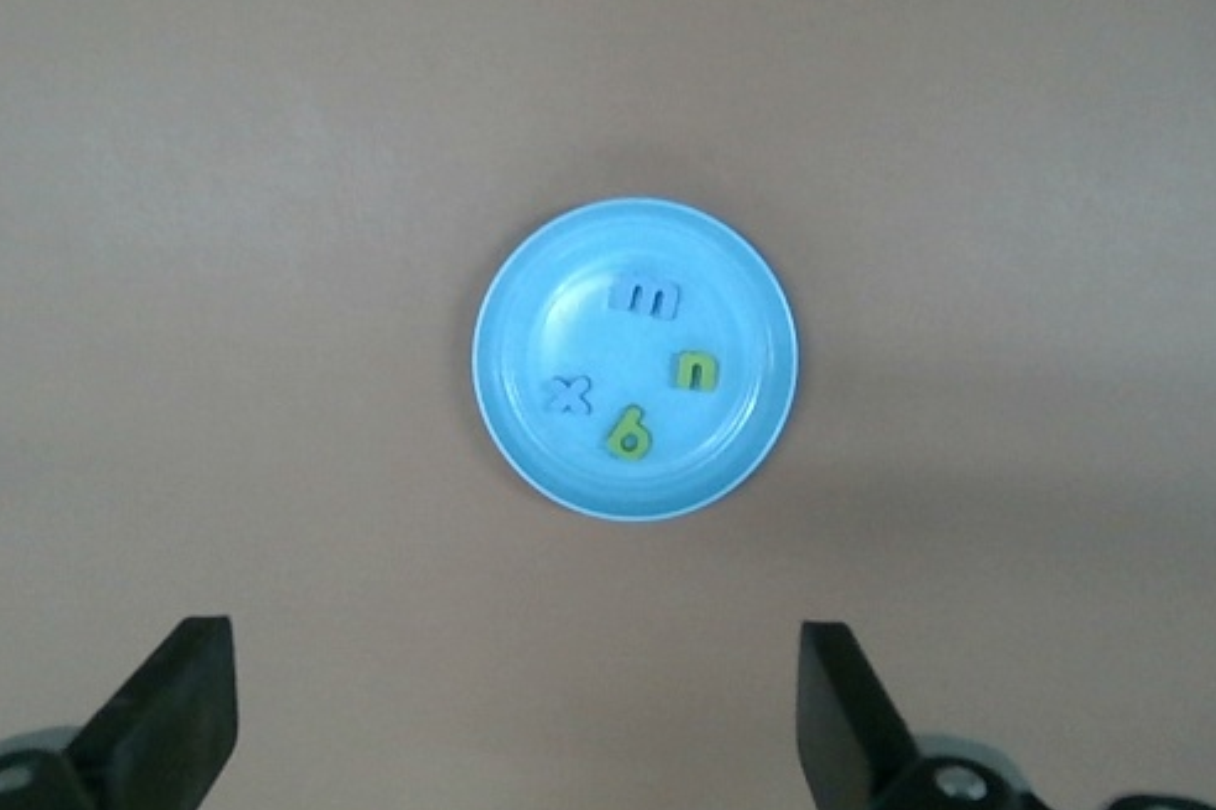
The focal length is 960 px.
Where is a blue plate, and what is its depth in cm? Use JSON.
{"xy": [636, 346], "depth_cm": 61.0}
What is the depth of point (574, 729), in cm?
62.7
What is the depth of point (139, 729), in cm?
11.8
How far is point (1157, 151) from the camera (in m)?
0.611
